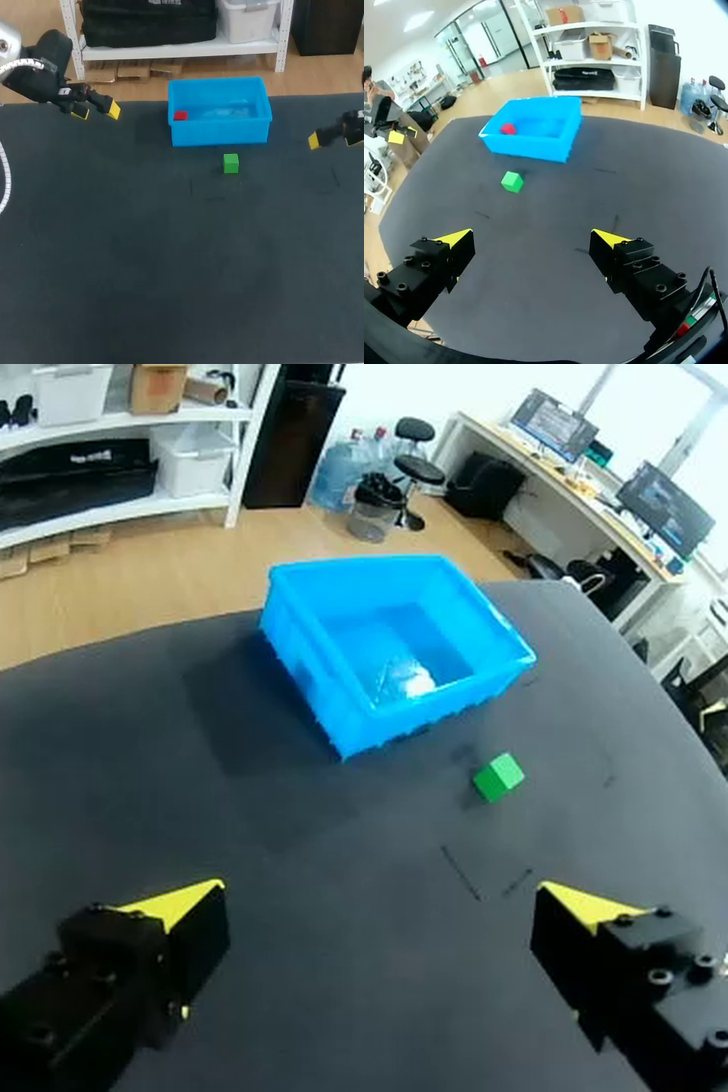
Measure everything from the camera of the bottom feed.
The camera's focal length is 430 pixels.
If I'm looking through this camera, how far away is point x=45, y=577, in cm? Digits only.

116.9

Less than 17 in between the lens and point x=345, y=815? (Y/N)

Y.

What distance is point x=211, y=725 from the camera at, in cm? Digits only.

31.7

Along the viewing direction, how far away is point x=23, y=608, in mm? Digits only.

1072

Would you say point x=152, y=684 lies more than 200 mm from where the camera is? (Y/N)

Y.

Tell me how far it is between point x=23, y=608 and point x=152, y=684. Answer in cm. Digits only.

130.9

